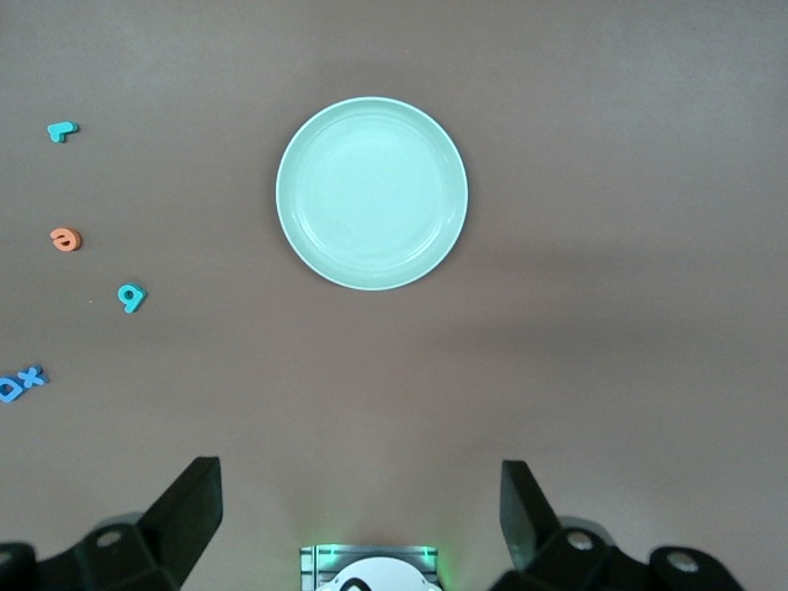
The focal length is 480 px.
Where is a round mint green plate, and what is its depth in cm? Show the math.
Position in the image: (371, 181)
Opposite edges: (371, 97), (371, 289)
Size in the image = 289 − 97 = 192 px
True size ≈ 19.8 cm
Depth = focal length × true size / size in the image = 480 × 19.8 / 192 = 49.5 cm
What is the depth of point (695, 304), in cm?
57.2
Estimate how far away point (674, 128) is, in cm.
50.6
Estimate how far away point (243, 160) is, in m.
0.501
